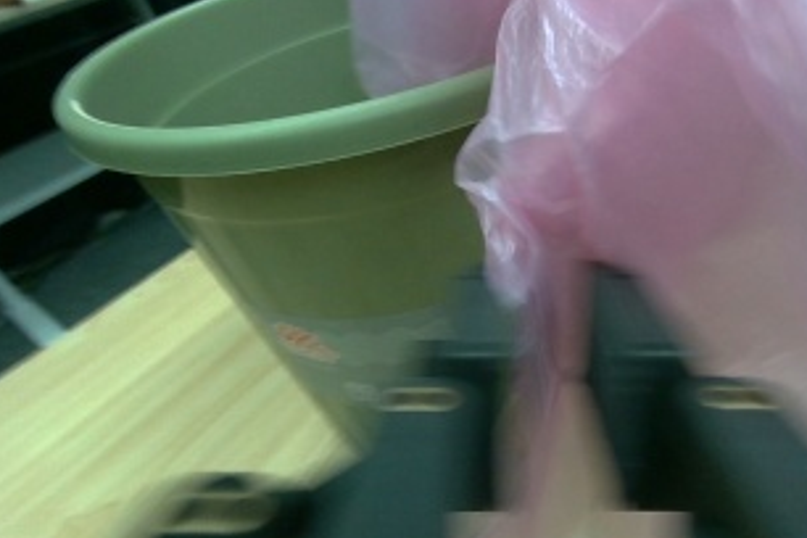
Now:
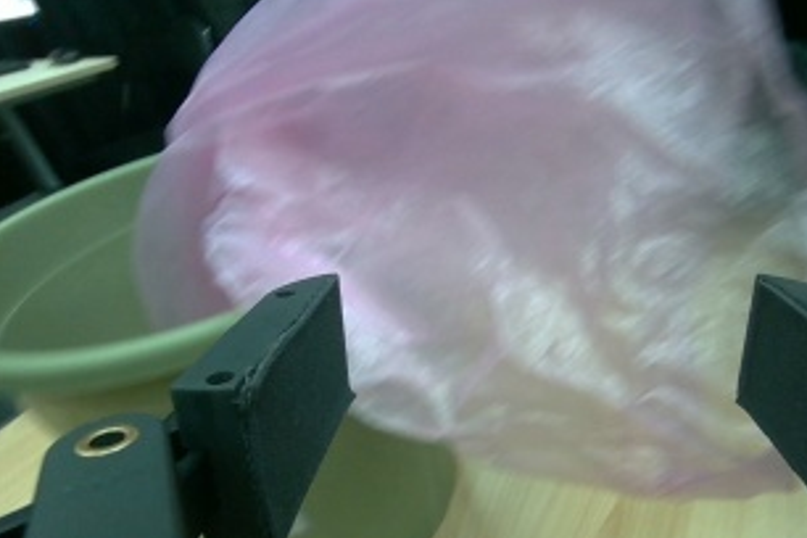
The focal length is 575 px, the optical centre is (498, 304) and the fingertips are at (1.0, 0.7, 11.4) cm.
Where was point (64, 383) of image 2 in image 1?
[262, 160]
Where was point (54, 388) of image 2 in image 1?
[241, 171]
